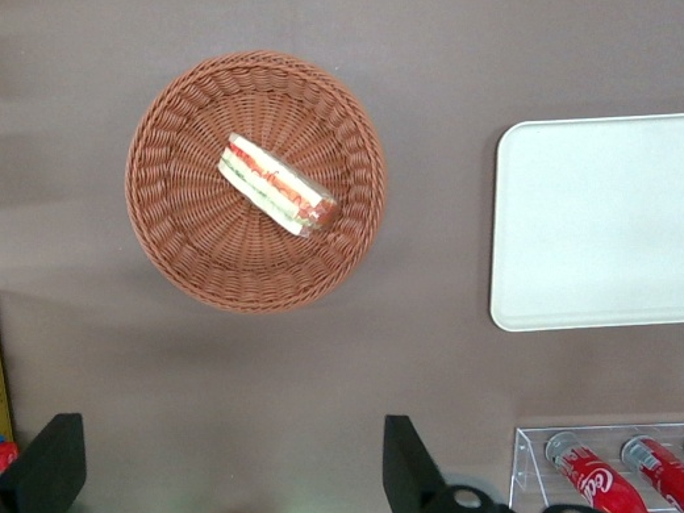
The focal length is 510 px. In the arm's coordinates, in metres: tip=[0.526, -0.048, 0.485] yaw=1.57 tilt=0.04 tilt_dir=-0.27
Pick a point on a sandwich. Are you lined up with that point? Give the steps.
Sandwich: at (278, 184)
Spot straight below the gripper: (267, 225)
Gap right in the image ≈ 0.013 m
Gap up in the image ≈ 0.054 m
Image right, in the arm's axes = (cos(yaw), sin(yaw)) = (cos(1.57), sin(1.57)) = (0.001, 1.000)
Image up, in the arm's axes = (-sin(yaw), cos(yaw)) = (-1.000, 0.001)
Move = gap right * image right + gap up * image up = 0.013 * (0.001, 1.000) + 0.054 * (-1.000, 0.001) = (-0.054, 0.013) m
Target = tip + move = (0.526, -0.048) + (-0.054, 0.013) = (0.472, -0.035) m
Length of the move = sqrt((-0.054)^2 + 0.013^2) = 0.056 m
Lined up (within 0.02 m)? 0.056 >= 0.02, so no
